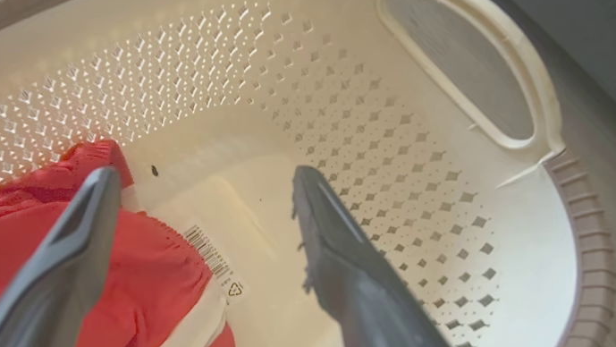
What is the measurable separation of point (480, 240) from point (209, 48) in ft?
0.570

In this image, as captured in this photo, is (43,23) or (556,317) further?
(556,317)

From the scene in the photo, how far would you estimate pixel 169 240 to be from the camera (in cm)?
23.2

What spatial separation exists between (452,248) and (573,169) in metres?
0.076

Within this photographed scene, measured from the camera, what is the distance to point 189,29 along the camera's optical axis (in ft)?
0.722

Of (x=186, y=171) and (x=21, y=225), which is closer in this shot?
(x=21, y=225)

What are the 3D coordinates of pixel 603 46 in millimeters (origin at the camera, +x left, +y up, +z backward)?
(-238, 105, -393)

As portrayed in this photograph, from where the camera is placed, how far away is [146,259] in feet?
0.729

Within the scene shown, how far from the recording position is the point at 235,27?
0.775ft

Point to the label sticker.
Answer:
(213, 257)

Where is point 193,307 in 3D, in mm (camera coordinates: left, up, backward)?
(60, -70, -228)

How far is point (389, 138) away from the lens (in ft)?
0.858

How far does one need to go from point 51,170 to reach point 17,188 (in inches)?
0.78

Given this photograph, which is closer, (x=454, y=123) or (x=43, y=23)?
(x=43, y=23)

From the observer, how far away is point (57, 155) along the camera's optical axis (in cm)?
22.9

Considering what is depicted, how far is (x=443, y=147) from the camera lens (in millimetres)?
239

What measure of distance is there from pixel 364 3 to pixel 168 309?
184 millimetres

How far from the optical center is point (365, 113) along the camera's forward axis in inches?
10.37
